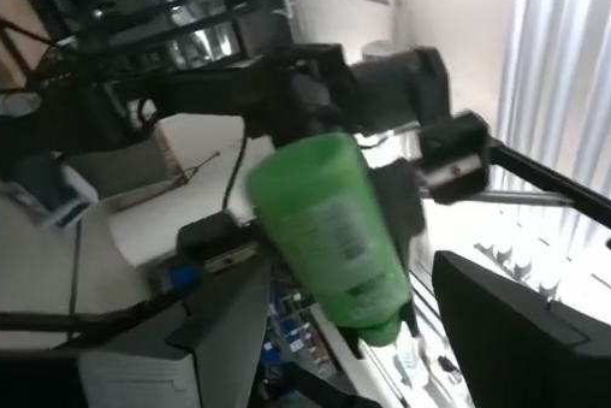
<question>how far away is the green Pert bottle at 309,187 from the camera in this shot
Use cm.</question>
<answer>11.3 cm</answer>
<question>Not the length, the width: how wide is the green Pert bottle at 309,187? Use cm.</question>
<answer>3.7 cm</answer>
